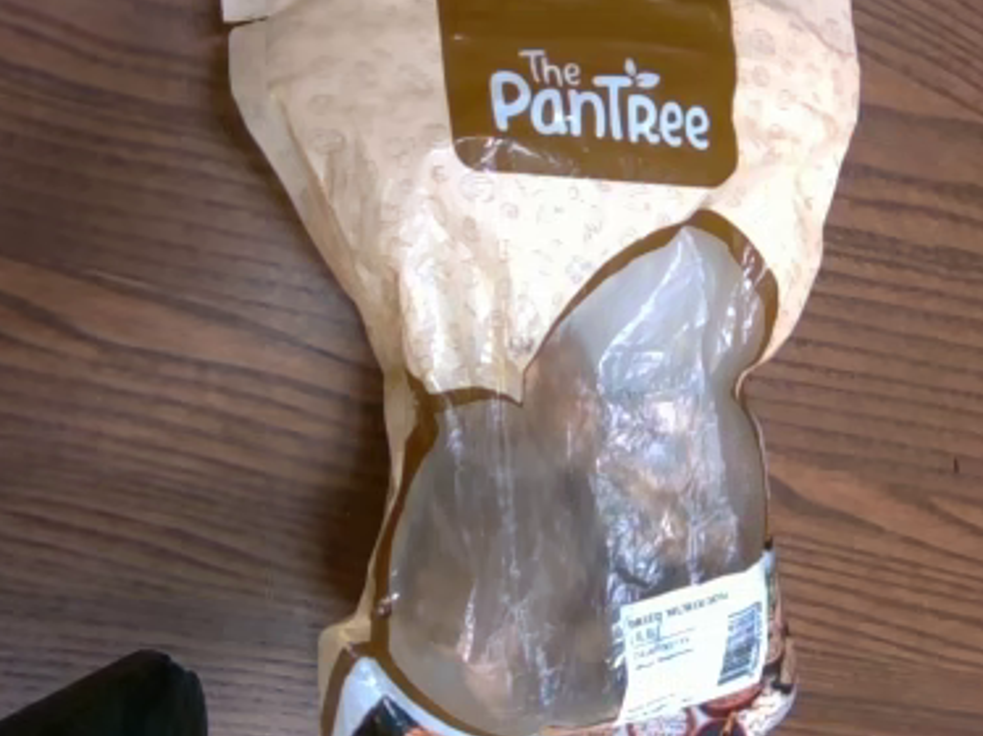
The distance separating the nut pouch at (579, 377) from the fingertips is 10.5 cm.
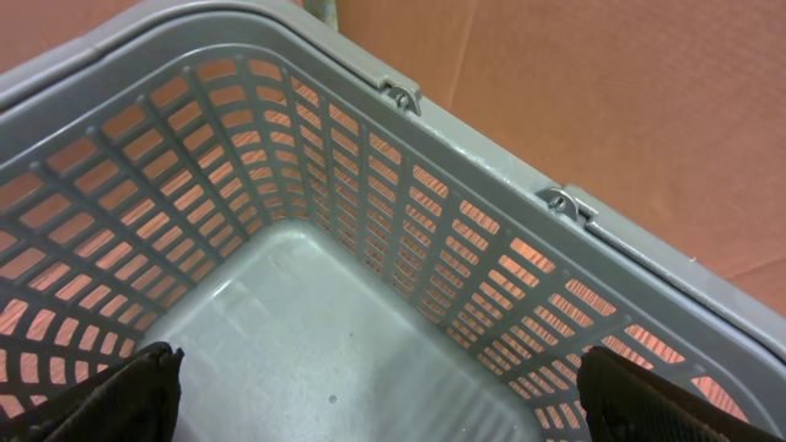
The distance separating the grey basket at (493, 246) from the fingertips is 16.2 cm.
